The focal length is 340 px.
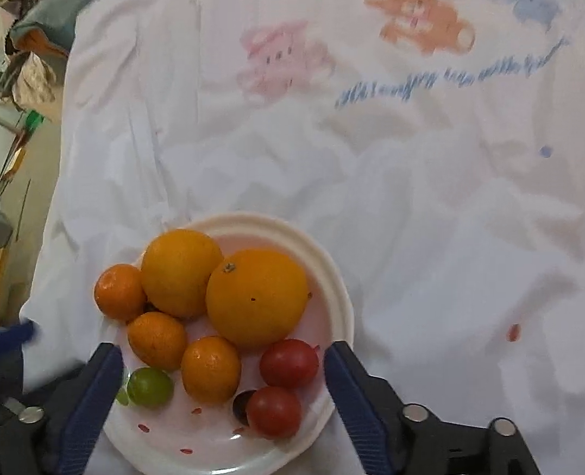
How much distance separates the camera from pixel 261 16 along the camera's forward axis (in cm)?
38.8

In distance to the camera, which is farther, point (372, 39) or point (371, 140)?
point (372, 39)

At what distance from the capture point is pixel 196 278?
0.700 feet

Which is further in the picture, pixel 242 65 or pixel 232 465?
pixel 242 65

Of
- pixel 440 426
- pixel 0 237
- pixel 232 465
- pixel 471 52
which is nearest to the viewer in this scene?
pixel 440 426

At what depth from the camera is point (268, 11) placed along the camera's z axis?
38.6 centimetres

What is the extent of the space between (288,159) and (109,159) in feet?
0.709

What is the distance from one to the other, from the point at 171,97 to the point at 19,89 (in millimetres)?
679

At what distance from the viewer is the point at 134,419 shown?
0.632 ft

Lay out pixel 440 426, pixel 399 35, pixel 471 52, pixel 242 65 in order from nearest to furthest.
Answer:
pixel 440 426 → pixel 471 52 → pixel 399 35 → pixel 242 65

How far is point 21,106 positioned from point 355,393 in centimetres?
103.4

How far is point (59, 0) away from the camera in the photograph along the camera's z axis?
0.391 metres

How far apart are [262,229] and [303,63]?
19.7 centimetres

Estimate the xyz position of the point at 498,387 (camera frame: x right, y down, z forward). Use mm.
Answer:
(122, 79, 150)

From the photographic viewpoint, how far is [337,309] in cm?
19.6

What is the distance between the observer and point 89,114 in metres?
0.378

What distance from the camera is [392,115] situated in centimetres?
25.7

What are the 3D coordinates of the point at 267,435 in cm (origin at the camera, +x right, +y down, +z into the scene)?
(-0.9, 10.5, 15.7)

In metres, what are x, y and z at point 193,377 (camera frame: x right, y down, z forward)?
(-0.057, 0.084, 0.182)

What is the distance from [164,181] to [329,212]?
6.50 inches

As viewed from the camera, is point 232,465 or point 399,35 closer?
point 232,465

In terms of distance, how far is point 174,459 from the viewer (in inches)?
6.67

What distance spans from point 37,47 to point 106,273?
49.4cm
